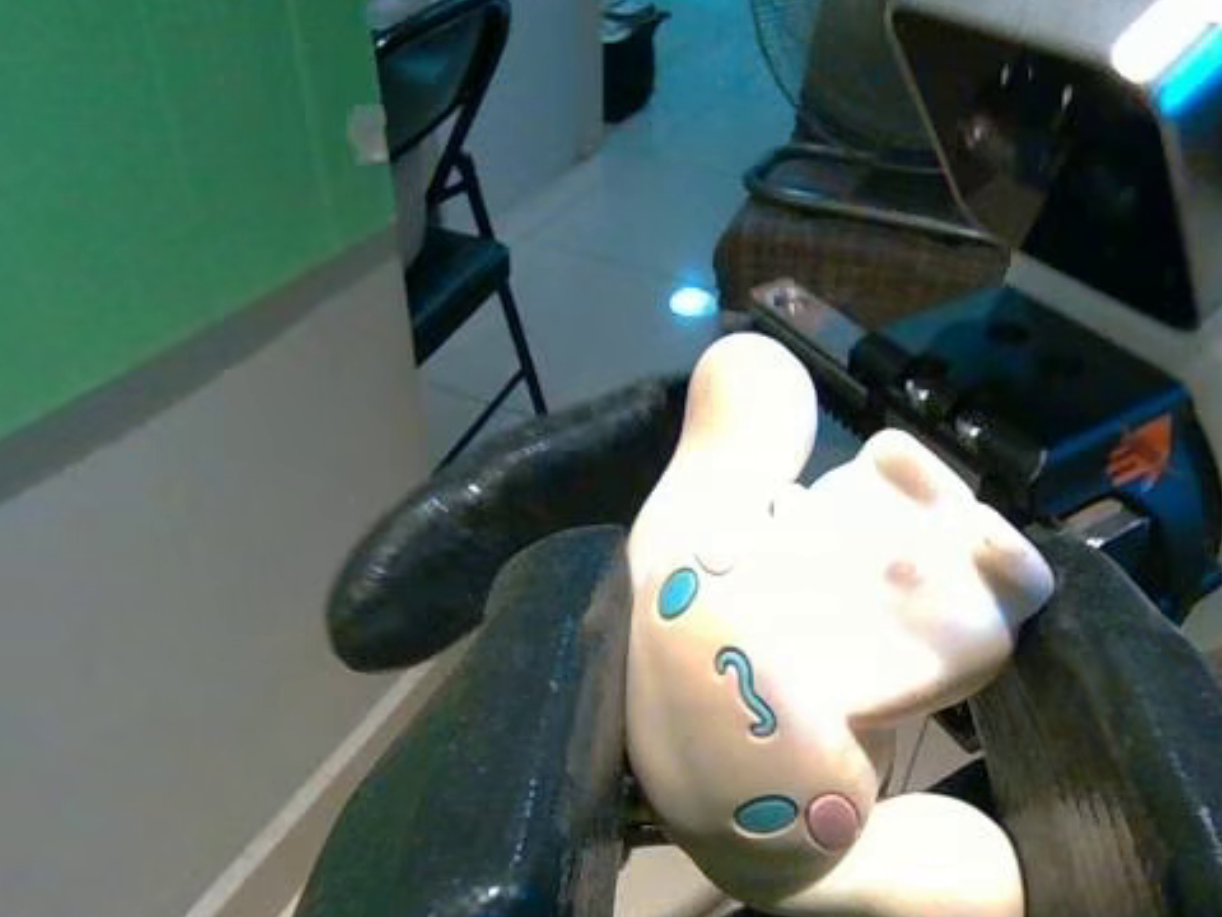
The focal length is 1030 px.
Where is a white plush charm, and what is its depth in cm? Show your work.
Position in the image: (841, 607)
Endpoints: (632, 629), (1004, 663)
Span in pixels = √((1004 − 632)² + (663 − 629)²) = 374 px
Real span ≈ 3.1 cm
Depth = focal length × real span / span in pixels = 1030 × 3.1 / 374 = 8.5 cm
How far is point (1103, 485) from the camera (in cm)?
13.7
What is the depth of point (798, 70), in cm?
121.9
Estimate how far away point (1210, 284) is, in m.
0.119
